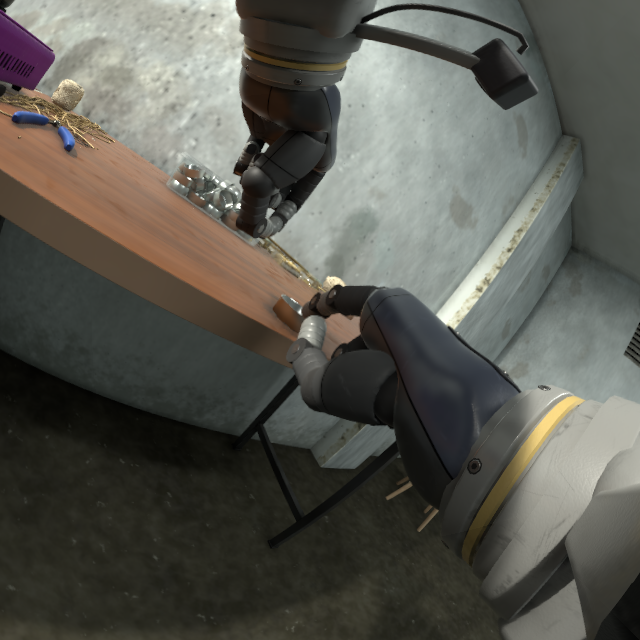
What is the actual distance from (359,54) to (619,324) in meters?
2.57

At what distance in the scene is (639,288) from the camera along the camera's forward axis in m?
1.36

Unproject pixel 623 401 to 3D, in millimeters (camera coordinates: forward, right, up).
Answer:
(39, 71, -19)

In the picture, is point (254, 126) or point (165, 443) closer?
point (254, 126)

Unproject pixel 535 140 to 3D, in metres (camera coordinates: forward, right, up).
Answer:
(1.062, 1.177, 0.980)

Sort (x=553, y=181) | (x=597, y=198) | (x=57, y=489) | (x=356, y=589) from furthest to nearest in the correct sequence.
(x=597, y=198) > (x=553, y=181) > (x=356, y=589) > (x=57, y=489)

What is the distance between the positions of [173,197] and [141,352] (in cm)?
62.8

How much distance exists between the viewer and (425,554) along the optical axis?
3.951 feet

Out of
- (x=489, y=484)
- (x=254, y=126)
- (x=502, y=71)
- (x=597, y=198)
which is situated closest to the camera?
(x=489, y=484)

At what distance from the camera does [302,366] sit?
0.15 meters

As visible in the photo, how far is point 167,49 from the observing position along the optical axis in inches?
15.89

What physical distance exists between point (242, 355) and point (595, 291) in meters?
2.73

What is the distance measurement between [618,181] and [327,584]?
264.2 centimetres

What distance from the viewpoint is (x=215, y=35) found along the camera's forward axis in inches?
16.92

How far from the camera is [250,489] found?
96.5cm

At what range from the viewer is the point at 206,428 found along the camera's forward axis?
1090mm

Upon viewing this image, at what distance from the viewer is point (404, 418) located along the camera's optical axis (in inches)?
3.16

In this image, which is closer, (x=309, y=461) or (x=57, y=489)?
(x=57, y=489)

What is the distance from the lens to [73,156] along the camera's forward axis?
16.4cm

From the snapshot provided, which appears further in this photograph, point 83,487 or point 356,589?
point 356,589

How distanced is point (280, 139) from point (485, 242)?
1435mm

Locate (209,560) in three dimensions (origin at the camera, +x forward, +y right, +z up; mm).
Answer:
(586, -315, -685)

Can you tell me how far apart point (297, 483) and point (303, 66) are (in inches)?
54.70
